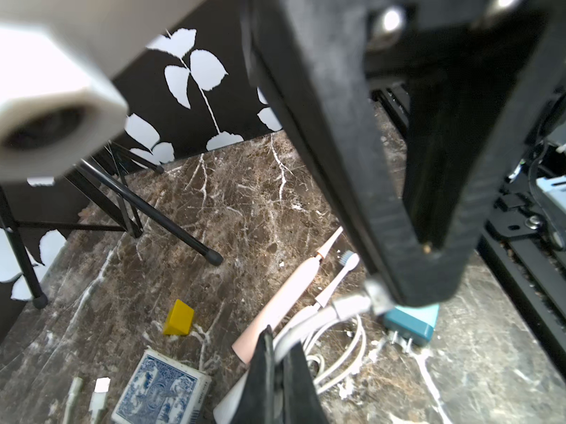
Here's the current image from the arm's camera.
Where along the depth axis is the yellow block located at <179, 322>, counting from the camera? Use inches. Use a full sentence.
Along the camera's viewing axis, the yellow block located at <179, 322> is 11.6 inches out.
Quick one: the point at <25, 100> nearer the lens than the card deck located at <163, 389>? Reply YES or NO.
YES
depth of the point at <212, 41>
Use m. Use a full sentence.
The z-distance from the camera to the point at <212, 41> is 0.476 metres.
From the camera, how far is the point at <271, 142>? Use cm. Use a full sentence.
The camera is separated from the point at <271, 142> by 52.4 centimetres.
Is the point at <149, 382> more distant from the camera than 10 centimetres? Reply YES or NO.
YES
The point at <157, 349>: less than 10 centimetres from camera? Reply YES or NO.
NO
